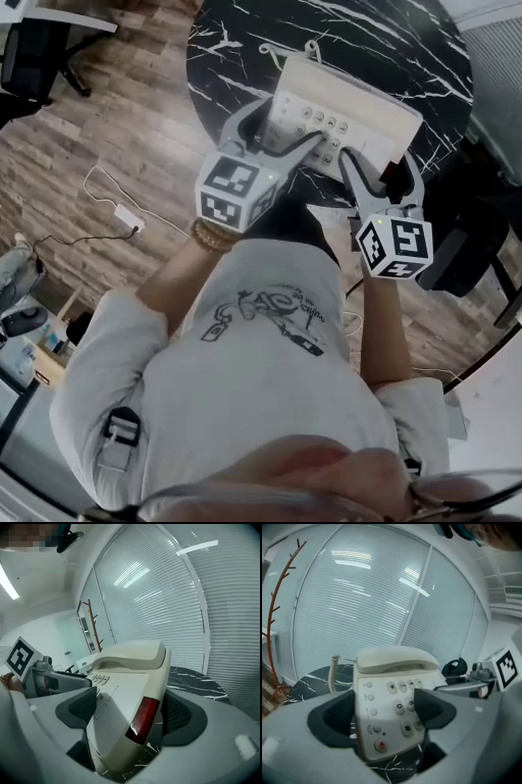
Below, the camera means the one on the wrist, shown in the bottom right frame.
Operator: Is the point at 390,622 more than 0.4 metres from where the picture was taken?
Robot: yes
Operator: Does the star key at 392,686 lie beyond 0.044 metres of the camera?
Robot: yes
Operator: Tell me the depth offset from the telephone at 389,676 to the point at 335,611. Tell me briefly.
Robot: By about 0.39 metres.
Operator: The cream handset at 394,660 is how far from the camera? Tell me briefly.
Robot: Roughly 0.11 metres from the viewpoint.
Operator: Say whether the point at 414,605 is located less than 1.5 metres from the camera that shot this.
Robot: yes
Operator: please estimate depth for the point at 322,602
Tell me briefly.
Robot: About 0.43 metres.
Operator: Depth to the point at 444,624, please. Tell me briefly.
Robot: About 0.83 metres.
